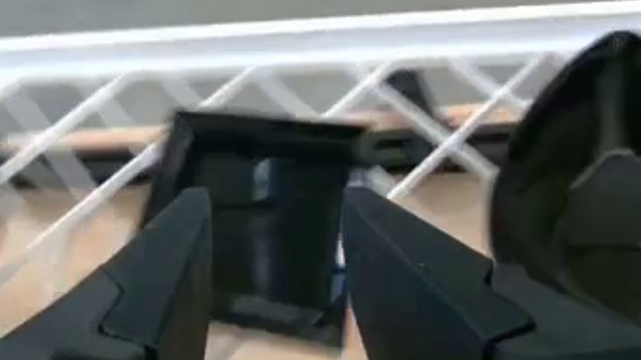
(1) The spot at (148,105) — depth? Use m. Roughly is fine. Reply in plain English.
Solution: The spot at (148,105) is at a depth of 0.23 m.
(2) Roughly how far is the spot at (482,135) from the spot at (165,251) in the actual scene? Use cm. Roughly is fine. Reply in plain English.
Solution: The estimated distance from the spot at (165,251) to the spot at (482,135) is 14 cm.
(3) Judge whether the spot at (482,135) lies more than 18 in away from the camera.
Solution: No
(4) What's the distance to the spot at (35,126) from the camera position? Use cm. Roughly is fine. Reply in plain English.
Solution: The camera is separated from the spot at (35,126) by 23 cm.
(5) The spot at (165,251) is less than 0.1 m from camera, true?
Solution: Yes
